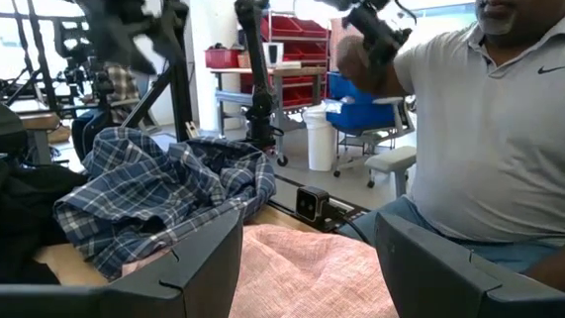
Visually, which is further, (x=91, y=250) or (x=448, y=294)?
(x=91, y=250)

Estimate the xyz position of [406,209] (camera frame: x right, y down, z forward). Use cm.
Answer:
(32.6, 13.3, 84.3)

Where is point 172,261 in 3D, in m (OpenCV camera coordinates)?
(-0.024, 0.022, 0.068)

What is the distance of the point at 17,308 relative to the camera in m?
0.034

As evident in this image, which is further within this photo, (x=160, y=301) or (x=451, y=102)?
(x=451, y=102)

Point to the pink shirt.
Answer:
[305,282]

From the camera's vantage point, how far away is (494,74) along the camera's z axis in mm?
609

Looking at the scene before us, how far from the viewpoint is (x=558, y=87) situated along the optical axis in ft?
1.793

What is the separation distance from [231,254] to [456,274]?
0.055 meters

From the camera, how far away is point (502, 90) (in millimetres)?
600

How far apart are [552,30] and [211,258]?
710 millimetres

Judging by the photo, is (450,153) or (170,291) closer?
(170,291)

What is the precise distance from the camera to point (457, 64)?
0.661 metres

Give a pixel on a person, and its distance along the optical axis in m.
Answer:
(495, 135), 0.620 m

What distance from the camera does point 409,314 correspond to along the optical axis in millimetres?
81

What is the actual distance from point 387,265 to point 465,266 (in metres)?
0.029

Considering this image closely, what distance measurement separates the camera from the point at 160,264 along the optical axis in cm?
6.7

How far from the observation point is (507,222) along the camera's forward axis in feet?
2.140
